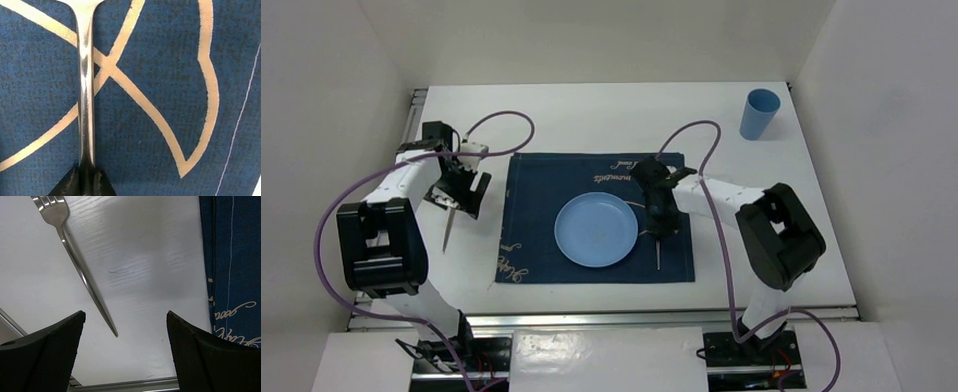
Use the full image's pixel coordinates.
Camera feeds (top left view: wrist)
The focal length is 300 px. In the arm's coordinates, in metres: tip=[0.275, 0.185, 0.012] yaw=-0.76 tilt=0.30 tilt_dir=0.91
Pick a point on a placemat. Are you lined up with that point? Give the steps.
Placemat: at (166, 51)
Spot straight below the gripper: (86, 176)
Gap right in the image ≈ 0.032 m
Gap up in the image ≈ 0.065 m
Image right, in the arm's axes = (cos(yaw), sin(yaw)) = (cos(-0.76), sin(-0.76)) = (0.725, -0.689)
Image up, in the arm's axes = (-sin(yaw), cos(yaw)) = (0.689, 0.725)
Move = gap right × image right + gap up × image up = 0.032 × (0.725, -0.689) + 0.065 × (0.689, 0.725) = (0.068, 0.025) m
New position = tip + move = (0.275, 0.185) + (0.068, 0.025) = (0.343, 0.210) m
Length of the move = √(0.068² + 0.025²) = 0.072 m
Lined up (within 0.02 m)? 0.072 ≥ 0.02, so no
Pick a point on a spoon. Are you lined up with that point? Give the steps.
Spoon: at (85, 73)
Spot straight below the gripper: (86, 176)
Gap right in the image ≈ 0.001 m
Gap up in the image ≈ 0.057 m
Image right, in the arm's axes = (cos(yaw), sin(yaw)) = (cos(-0.76), sin(-0.76)) = (0.725, -0.689)
Image up, in the arm's axes = (-sin(yaw), cos(yaw)) = (0.689, 0.725)
Move = gap right × image right + gap up × image up = 0.001 × (0.725, -0.689) + 0.057 × (0.689, 0.725) = (0.040, 0.041) m
New position = tip + move = (0.275, 0.185) + (0.040, 0.041) = (0.315, 0.226) m
Length of the move = √(0.040² + 0.041²) = 0.057 m
Lined up (within 0.02 m)? 0.057 ≥ 0.02, so no
